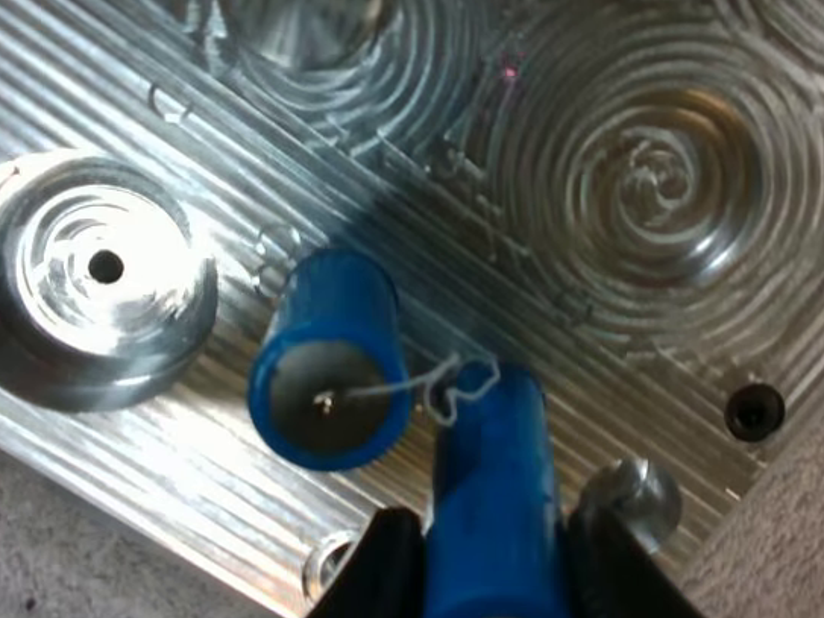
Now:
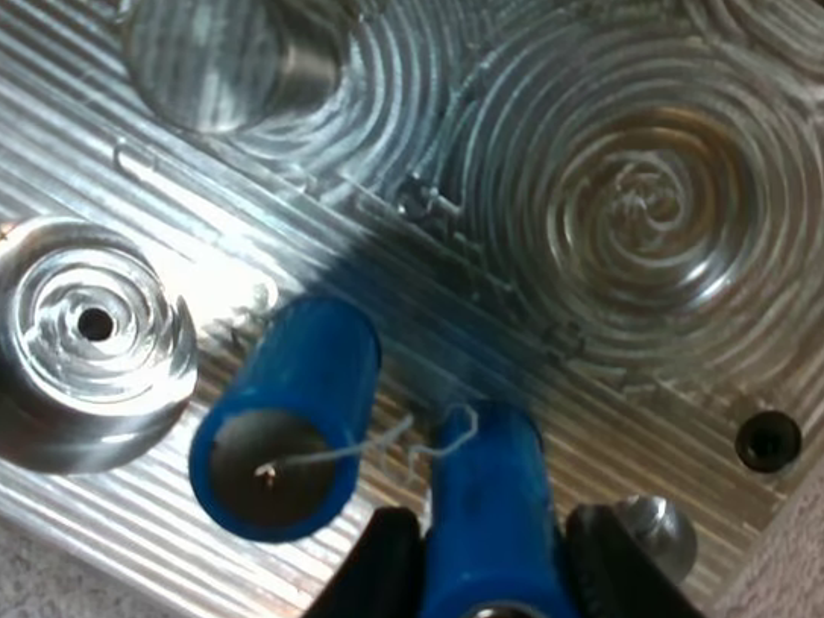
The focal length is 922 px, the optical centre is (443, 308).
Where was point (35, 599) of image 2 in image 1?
[3, 549]
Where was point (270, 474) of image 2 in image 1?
[327, 403]
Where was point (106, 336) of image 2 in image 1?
[116, 279]
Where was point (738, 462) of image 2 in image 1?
[725, 430]
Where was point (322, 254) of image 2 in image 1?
[347, 207]
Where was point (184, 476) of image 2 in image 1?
[188, 423]
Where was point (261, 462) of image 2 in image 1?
[319, 391]
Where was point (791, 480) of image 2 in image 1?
[772, 450]
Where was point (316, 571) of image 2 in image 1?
[321, 520]
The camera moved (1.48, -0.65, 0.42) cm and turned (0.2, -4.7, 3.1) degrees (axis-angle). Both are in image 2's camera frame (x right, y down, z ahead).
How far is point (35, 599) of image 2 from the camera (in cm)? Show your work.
Match in image 1: (3, 549)
Lens distortion: small
Corrected for the turn = (3, 549) rotated by (-0.2, 4.7, -3.1) degrees = (105, 565)
Parallax in x = 105 − 35 = 70 px
Pixels from centre = 105 − 443 = -338 px
Depth = (focal length × move right − pixels from centre × move ahead) ÷ parallax = (922 × 1.48 − (-338) × 0.42) ÷ 70 = (1364.56 − (-141.96)) ÷ 70 = 1506.52 ÷ 70 = 21.5 cm
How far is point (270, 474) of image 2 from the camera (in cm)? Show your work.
Match in image 1: (327, 403)
Lens distortion: small
Corrected for the turn = (327, 403) rotated by (-0.2, 4.7, -3.1) degrees = (408, 410)
Parallax in x = 408 − 270 = 138 px
Pixels from centre = 408 − 443 = -35 px
Depth = (focal length × move right − pixels from centre × move ahead) ÷ parallax = (922 × 1.48 − (-35) × 0.42) ÷ 138 = (1364.56 − (-14.7)) ÷ 138 = 1379.26 ÷ 138 = 10.0 cm
